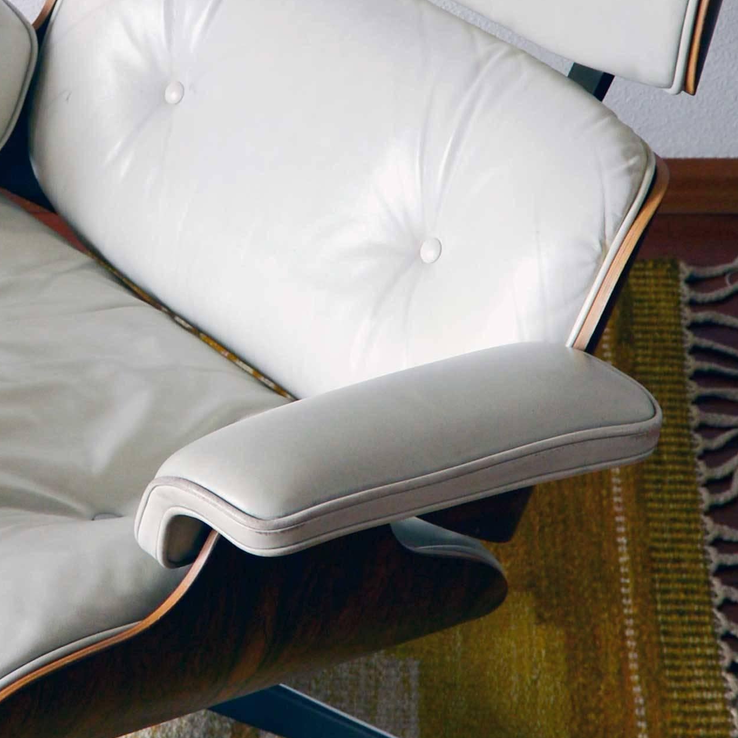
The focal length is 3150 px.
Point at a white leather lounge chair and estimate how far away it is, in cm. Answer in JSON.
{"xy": [222, 200], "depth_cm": 232.2}
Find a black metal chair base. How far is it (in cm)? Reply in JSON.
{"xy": [251, 714], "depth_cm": 226.8}
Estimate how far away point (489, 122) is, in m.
2.186
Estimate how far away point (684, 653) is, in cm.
243.5
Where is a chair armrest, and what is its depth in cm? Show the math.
Location: (397, 449)
Endpoints: (135, 516), (642, 391)
Apparent size = √((642 - 135)² + (516 - 391)²) = 522 px
True size ≈ 32.0 cm
Distance = focal length · true size / apparent size = 3150 · 32.0 / 522 = 193.1 cm
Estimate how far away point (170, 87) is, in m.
2.390
